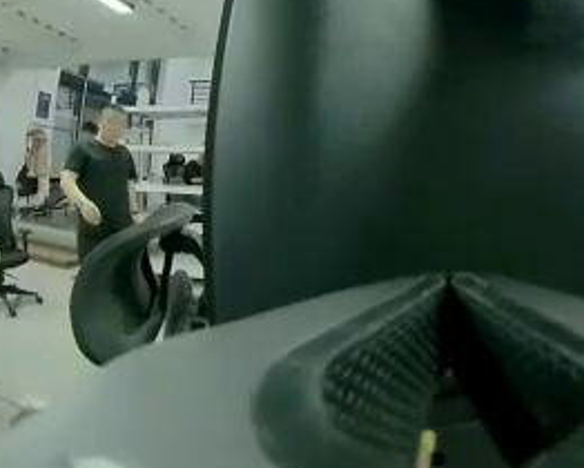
Q1. Straight-line distance, the spot at (498, 47) to the large black screen near (431, 119)?
A1. 6.4 cm.

Q2. Depth reading at the large black screen near (431, 119)?
A2. 15.6 cm.

Q3. distance from camera to the spot at (219, 157)?
A3. 17.3 cm.

Q4. Report the depth value at the spot at (498, 47).
A4. 14.6 cm.

Q5. Is the spot at (277, 132) more than 30 cm from where the picture was taken? (yes/no)
A5. No.

